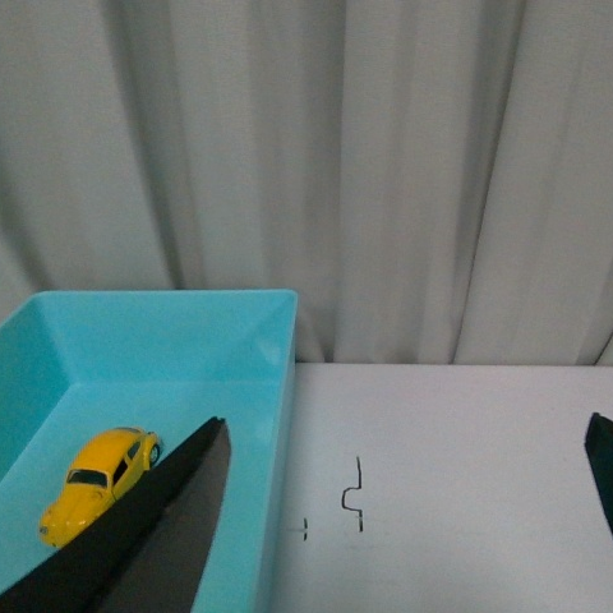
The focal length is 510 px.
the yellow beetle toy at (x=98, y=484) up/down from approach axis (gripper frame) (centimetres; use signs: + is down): 21.4
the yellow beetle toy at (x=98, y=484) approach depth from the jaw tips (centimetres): 17.2
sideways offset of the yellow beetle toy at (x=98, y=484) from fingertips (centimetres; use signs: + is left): 18.8
